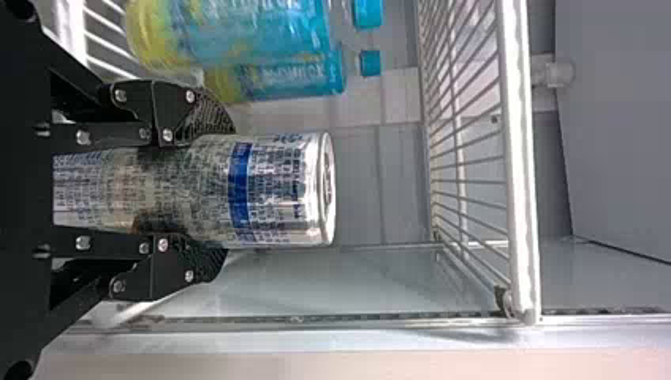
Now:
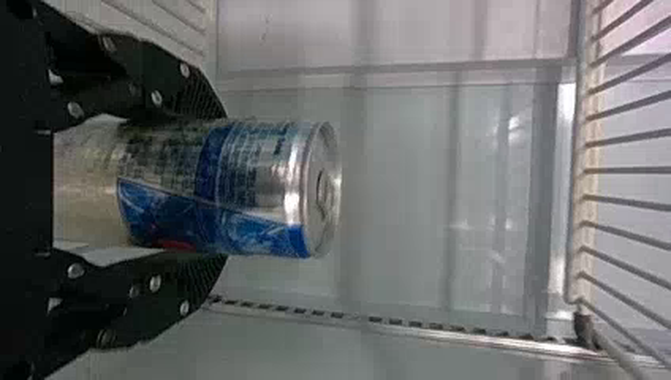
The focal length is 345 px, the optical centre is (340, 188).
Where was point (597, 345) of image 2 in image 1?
[440, 241]
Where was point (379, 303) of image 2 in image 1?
[350, 242]
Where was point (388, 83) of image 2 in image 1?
[344, 135]
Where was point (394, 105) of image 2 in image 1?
[348, 145]
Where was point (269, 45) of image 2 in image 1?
[284, 120]
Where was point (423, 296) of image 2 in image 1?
[371, 236]
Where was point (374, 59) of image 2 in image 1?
[336, 124]
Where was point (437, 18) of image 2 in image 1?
[364, 104]
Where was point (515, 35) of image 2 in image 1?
[398, 111]
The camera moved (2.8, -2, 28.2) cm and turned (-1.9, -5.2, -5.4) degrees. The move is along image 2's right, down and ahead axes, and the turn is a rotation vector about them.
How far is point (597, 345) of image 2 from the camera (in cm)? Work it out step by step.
Match in image 1: (440, 241)
Lens distortion: small
Corrected for the turn = (440, 241) rotated by (1.9, 5.2, 5.4) degrees = (469, 242)
Parallax in x = 469 − 597 = -128 px
Pixels from centre = 469 − 340 = 129 px
Depth = (focal length × move right − pixels from centre × move ahead) / parallax = (345 × 2.8 − 129 × 28.2) / (-128) = (966 − 3637.8) / (-128) = -2671.8 / (-128) = 20.9 cm
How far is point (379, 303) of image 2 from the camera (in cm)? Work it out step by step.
Match in image 1: (350, 242)
Lens distortion: small
Corrected for the turn = (350, 242) rotated by (1.9, 5.2, 5.4) degrees = (377, 233)
Parallax in y = 233 − 303 = -70 px
Pixels from centre = 233 − 188 = 45 px
Depth = (focal length × move down − pixels from centre × move ahead) / parallax = (345 × (-2) − 45 × 28.2) / (-70) = (-690 − 1269) / (-70) = -1959 / (-70) = 28.0 cm
